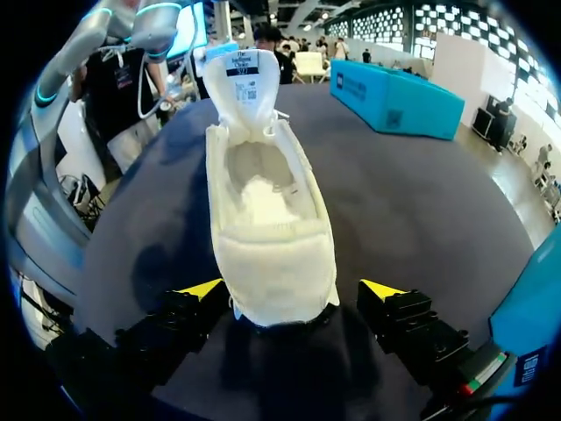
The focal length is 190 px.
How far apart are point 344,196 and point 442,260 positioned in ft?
0.50

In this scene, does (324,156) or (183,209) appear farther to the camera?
(324,156)

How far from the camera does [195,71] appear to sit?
6.831 ft

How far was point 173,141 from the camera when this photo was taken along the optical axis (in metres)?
0.39

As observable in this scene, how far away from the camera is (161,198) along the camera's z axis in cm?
25.0

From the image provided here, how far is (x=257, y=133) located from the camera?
0.590 feet

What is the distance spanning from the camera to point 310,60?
209.7 centimetres

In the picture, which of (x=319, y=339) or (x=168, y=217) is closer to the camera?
(x=319, y=339)

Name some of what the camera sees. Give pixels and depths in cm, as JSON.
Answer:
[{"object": "white shoe", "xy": [267, 210], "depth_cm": 20.0}]

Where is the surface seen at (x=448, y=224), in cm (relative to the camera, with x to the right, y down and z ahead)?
(21.9, 1.3, 19.2)

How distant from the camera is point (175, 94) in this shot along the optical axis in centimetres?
262.3

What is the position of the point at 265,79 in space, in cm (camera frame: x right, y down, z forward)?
(-2.5, -12.4, 13.3)

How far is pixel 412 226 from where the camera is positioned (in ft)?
0.64

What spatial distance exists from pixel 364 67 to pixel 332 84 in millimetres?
245

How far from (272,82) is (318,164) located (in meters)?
0.16

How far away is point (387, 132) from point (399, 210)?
238 millimetres

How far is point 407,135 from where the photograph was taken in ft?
1.15

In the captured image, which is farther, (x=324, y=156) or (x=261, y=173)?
(x=324, y=156)
